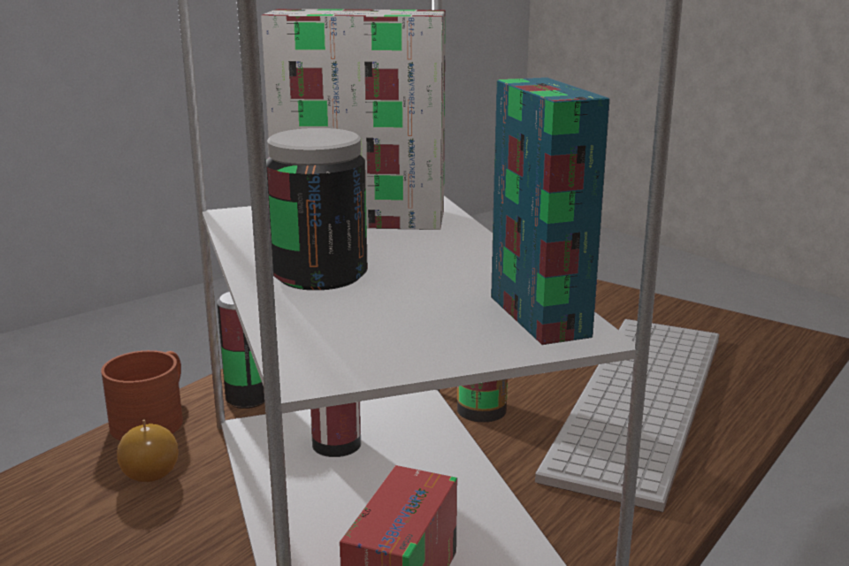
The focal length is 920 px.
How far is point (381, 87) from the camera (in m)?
0.856
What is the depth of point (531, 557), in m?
0.826
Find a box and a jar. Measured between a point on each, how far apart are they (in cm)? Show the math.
Box: pixel (548, 205), depth ~ 61.5 cm
Jar: pixel (317, 208), depth ~ 72.1 cm
Gap in the image plane ~ 16.6 cm
Depth gap = 72.1 - 61.5 = 10.6 cm
Straight-line distance = sqrt(gap in the image plane**2 + depth gap**2) = sqrt(16.6**2 + 10.6**2) = 19.7 cm
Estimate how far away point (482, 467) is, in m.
0.964
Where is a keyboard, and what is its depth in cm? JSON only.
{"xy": [605, 417], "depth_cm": 104.2}
